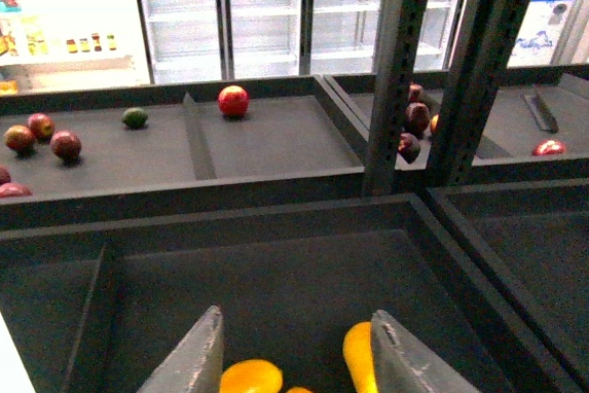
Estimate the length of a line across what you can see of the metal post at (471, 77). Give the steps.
True size ≈ 8.7 cm
Endpoints: (449, 70), (497, 87)
Size in the image = sqrt((497 - 449)^2 + (87 - 70)^2) = 51 px
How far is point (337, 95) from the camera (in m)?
1.318
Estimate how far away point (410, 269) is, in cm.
74.9
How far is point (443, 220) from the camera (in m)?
0.778
